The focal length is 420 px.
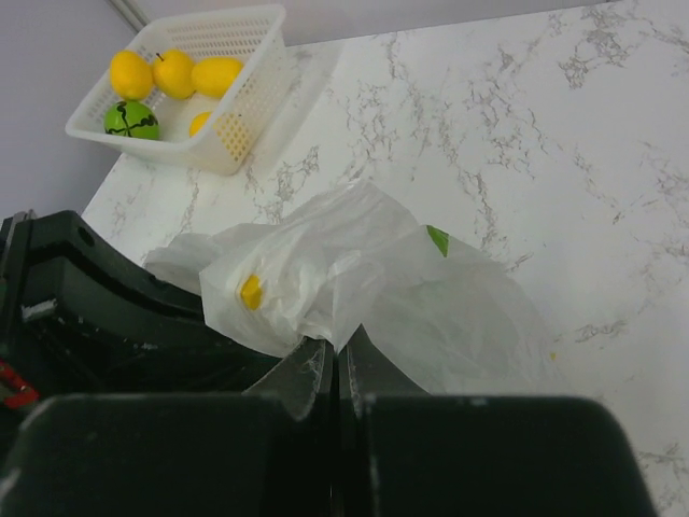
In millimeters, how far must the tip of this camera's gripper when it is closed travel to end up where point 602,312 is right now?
288

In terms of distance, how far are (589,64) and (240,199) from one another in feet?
1.485

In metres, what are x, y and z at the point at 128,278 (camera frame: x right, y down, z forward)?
(-0.077, 0.007, 0.151)

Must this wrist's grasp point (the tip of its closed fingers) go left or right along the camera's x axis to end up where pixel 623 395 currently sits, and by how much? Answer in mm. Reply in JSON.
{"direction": "right", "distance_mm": 211}

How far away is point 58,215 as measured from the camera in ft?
0.466

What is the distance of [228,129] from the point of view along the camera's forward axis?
1.814 ft

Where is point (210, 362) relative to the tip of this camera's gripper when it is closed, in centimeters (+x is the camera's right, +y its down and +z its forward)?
(-4.9, 1.9, 1.2)

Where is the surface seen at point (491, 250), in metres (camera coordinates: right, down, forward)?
(0.143, -0.009, 0.404)

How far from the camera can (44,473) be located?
0.030 meters

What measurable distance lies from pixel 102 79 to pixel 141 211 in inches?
9.76

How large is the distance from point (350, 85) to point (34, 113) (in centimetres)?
53.8

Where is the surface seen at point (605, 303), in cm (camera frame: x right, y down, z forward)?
(21.6, 3.6, 34.3)

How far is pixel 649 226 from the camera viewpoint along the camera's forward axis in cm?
35.7

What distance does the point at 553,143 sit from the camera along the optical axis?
0.432 metres

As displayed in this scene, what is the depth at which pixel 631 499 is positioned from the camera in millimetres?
29

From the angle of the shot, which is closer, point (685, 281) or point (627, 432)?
point (627, 432)

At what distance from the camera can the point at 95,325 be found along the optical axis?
121 mm

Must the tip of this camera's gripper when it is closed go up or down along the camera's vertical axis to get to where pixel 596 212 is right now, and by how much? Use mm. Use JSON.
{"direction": "up", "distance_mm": 63}

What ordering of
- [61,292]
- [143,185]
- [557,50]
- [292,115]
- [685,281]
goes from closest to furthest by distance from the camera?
[61,292], [685,281], [557,50], [292,115], [143,185]

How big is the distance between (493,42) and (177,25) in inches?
20.63

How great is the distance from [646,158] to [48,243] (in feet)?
1.513

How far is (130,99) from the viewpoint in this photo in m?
0.702

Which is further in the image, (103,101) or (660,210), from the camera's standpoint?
(103,101)

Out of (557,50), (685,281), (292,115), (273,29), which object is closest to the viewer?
(685,281)

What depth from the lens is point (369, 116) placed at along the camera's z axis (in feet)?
1.837

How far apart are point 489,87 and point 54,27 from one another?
0.722 meters
